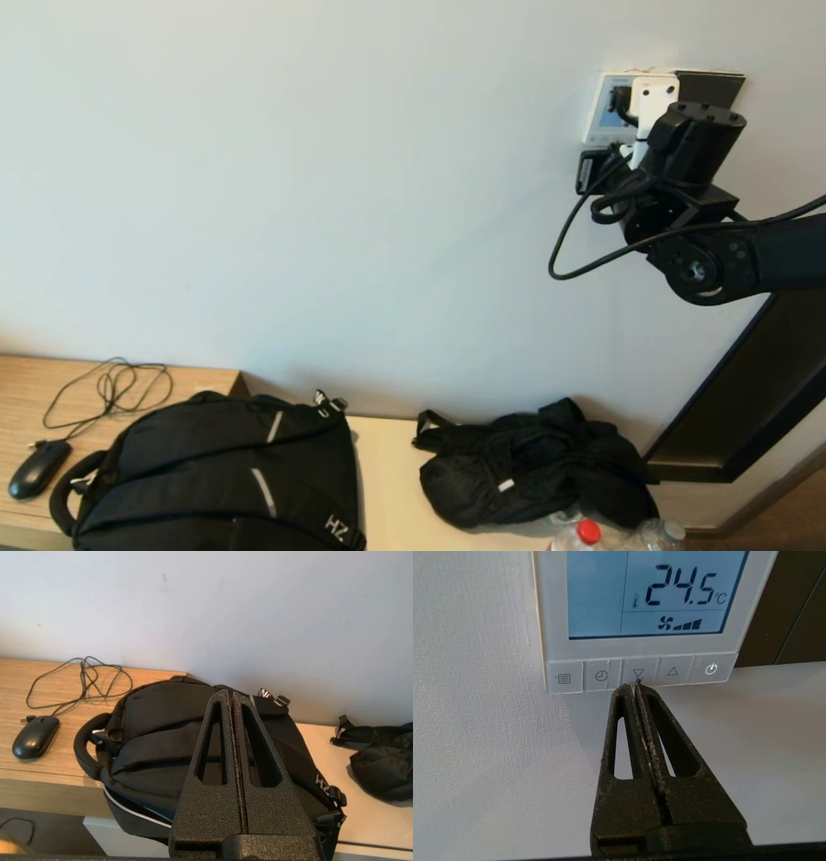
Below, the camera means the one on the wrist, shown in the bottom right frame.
Input: What's the z-distance of the down-arrow button at pixel [638, 673] from the camera? A rough figure will do. Answer in a sentence.
Output: In this image, the depth of the down-arrow button at pixel [638, 673] is roughly 122 mm.
Input: In this image, which is closer: the point at [570, 815] or the point at [707, 624]? Answer in a sentence.
Output: Looking at the point at [570, 815] and the point at [707, 624], the camera sits closer to the point at [707, 624].
Input: Looking at this photo, is the point at [595, 645] farther from the camera than the point at [815, 634]?
Output: no
Input: How far apart are the point at [707, 624] and the down-arrow button at pixel [638, 673] in real space, point to point? A rough figure will do. Answer in a sentence.
Output: A straight line from the point at [707, 624] to the down-arrow button at pixel [638, 673] would be 34 mm long.
Input: Can you tell me which is farther away, the point at [434, 787] or the point at [491, 659]? Answer in a sentence.
Output: Of the point at [434, 787] and the point at [491, 659], the one sitting further away is the point at [434, 787].
Input: What is the depth value of the point at [497, 849]? A rough figure will do. Answer in a sentence.
Output: Along the camera's viewing axis, the point at [497, 849] is 206 mm out.
Input: Find the real distance, not the image one, between the point at [491, 659] and the point at [434, 787]. A rough figure will do. Answer in a sentence.
Output: The real-world distance between the point at [491, 659] and the point at [434, 787] is approximately 94 mm.
